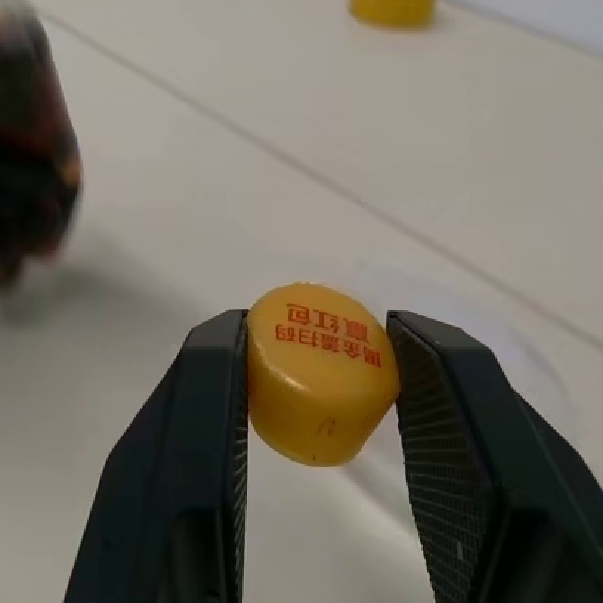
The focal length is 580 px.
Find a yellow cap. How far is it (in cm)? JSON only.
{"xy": [322, 368], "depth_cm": 8.6}
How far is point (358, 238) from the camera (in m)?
0.325
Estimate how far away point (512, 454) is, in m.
0.063
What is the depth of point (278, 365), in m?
0.085
